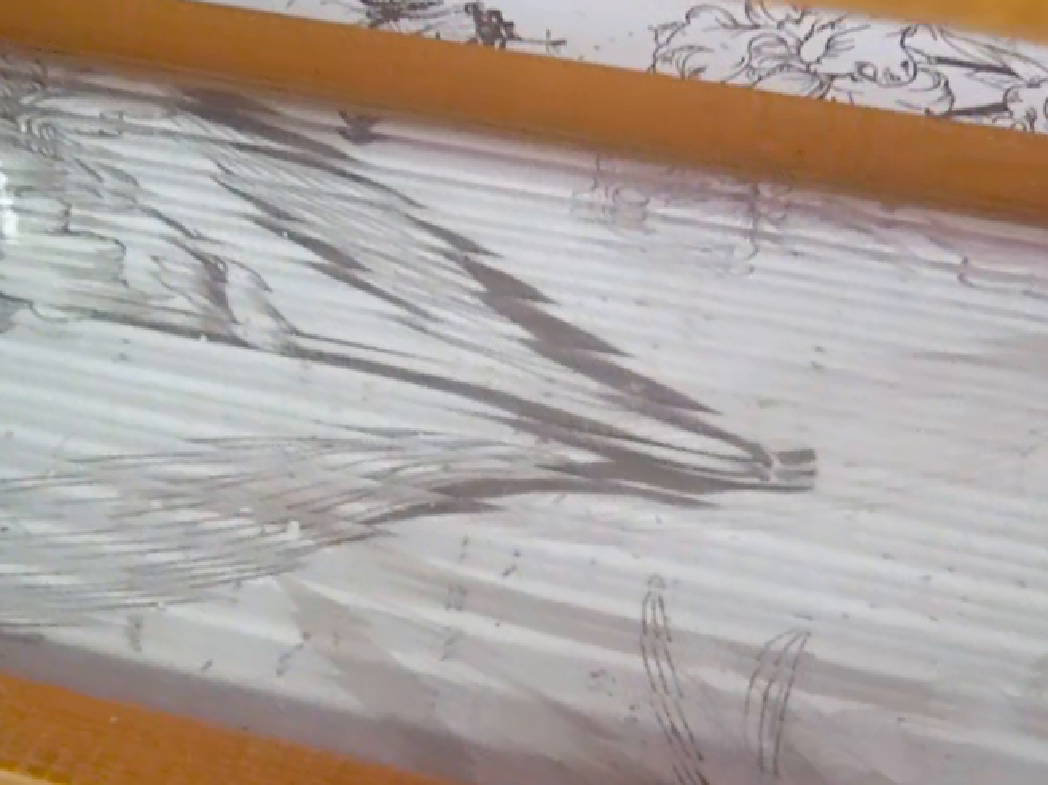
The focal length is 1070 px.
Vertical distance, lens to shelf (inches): 7.9
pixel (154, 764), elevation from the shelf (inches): 0.9
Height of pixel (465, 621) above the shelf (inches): 0.0
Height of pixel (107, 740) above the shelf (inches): 0.8
